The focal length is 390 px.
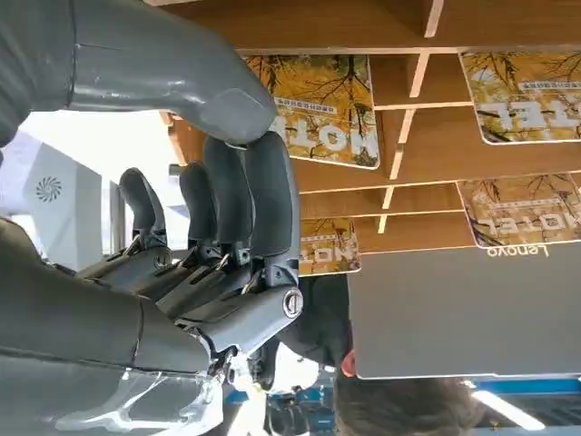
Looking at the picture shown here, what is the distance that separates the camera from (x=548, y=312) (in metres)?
0.397

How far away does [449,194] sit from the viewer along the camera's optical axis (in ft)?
0.738

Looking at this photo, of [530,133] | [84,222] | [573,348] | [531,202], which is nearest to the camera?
[530,133]

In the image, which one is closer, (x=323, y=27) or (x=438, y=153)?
(x=323, y=27)

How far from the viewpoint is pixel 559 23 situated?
14.6 cm

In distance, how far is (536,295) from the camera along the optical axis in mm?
404

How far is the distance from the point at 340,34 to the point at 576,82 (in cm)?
8.3

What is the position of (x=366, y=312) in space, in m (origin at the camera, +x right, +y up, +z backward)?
(0.077, -0.096, -0.406)

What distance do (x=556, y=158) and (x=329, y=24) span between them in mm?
136

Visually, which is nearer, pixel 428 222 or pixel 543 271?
pixel 428 222

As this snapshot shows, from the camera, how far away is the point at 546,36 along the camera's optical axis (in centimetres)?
14.4

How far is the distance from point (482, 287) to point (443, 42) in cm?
33.0

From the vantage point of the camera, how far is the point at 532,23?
0.146 meters

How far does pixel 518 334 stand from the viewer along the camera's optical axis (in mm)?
392

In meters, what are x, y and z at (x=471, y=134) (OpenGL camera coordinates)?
(0.092, 0.042, -0.206)

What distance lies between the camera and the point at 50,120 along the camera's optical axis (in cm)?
33.8

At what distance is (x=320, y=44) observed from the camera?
139mm

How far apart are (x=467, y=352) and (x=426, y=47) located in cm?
33.6

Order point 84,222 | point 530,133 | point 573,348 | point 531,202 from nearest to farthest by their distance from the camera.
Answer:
point 530,133
point 531,202
point 573,348
point 84,222

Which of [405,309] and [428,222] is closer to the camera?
[428,222]

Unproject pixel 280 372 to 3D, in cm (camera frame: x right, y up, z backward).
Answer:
(-5.7, -80.6, -203.7)

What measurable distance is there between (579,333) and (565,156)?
0.906 feet

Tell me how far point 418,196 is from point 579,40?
0.331 ft
